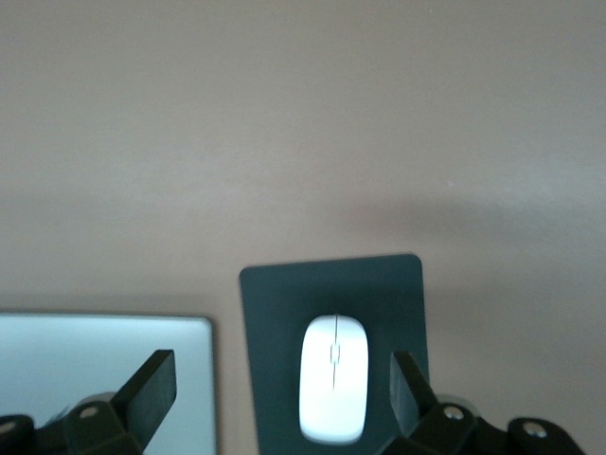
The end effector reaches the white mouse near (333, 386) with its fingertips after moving 3.4 cm to the right, 8.4 cm down and 14.5 cm forward.
